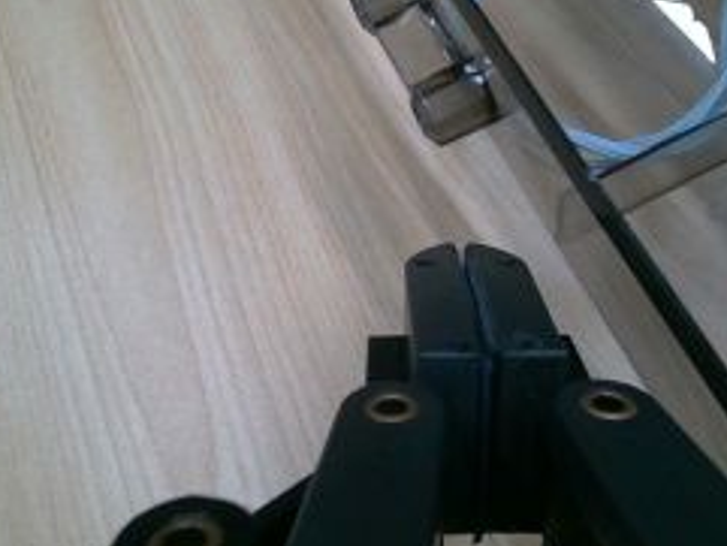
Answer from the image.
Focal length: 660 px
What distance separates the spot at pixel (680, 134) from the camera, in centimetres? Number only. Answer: 13.5
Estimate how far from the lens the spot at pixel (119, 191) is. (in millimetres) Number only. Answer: 145
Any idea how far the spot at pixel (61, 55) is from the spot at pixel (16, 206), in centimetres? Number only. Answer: 4.2
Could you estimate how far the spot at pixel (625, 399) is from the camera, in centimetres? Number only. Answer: 6.8
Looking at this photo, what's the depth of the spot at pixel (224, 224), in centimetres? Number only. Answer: 13.9
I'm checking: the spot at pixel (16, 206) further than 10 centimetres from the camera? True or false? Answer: True.
